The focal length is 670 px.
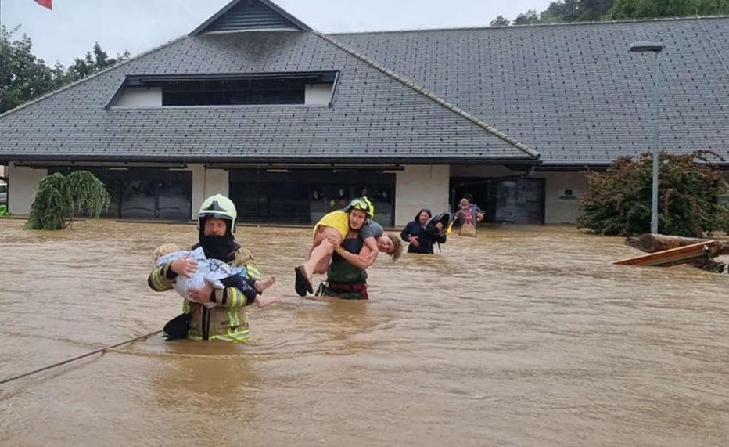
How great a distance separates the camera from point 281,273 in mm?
10250

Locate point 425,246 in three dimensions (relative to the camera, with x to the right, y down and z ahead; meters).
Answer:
(1.25, 0.48, 13.71)

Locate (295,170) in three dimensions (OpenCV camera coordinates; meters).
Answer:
(-2.54, -1.95, 24.80)

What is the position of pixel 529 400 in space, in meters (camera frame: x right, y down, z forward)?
(0.99, 1.06, 4.04)

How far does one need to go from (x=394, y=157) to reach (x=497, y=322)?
16.5m

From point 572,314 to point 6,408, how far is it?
17.9 feet

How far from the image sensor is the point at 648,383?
4.48m

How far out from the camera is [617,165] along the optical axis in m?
21.9

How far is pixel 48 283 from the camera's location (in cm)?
845

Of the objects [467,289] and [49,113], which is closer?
[467,289]

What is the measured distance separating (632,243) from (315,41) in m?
17.5

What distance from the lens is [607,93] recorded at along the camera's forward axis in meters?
27.1

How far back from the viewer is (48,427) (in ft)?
11.2

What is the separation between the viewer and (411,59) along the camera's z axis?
3142 centimetres

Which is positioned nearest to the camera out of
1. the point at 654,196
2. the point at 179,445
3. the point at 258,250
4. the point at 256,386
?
the point at 179,445

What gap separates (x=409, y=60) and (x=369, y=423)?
2909 cm

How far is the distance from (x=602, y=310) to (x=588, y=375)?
3.02 meters

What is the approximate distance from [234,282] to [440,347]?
174 centimetres

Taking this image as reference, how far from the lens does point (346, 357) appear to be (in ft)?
16.5

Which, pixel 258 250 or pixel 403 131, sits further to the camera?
pixel 403 131

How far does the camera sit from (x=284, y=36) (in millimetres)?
30125

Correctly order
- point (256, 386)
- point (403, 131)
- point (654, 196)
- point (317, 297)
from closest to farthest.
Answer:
point (256, 386), point (317, 297), point (654, 196), point (403, 131)
